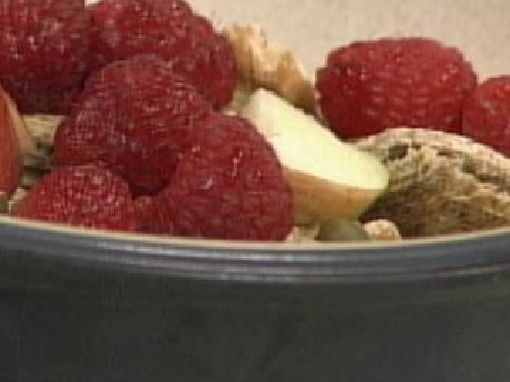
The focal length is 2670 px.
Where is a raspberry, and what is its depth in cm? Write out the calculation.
Position in the image: (131, 122)
Opposite edges: (54, 161), (198, 91)
Apparent size = sqrt((198 - 54)^2 + (161 - 91)^2) = 160 px
Actual size: about 2.2 cm
Distance from the camera = focal length * actual size / apparent size = 2670 * 2.2 / 160 = 36.7 cm
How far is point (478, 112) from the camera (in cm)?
41.3
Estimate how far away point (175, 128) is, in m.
0.37
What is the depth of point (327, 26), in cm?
46.2
